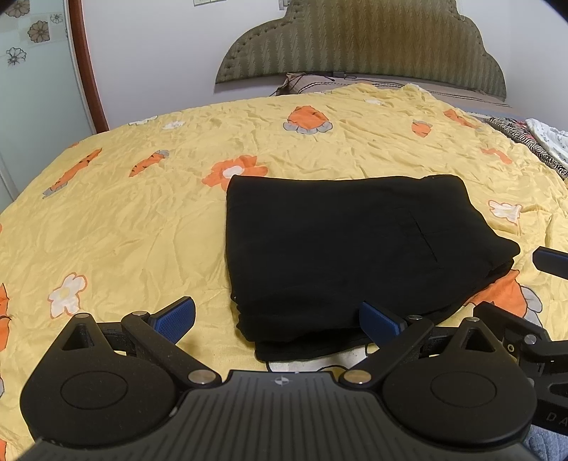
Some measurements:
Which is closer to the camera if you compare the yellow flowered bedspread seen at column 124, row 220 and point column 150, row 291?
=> point column 150, row 291
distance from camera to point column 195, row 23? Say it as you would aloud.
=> forty inches
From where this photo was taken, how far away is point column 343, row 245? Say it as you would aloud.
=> ten inches
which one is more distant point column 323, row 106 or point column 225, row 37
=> point column 225, row 37
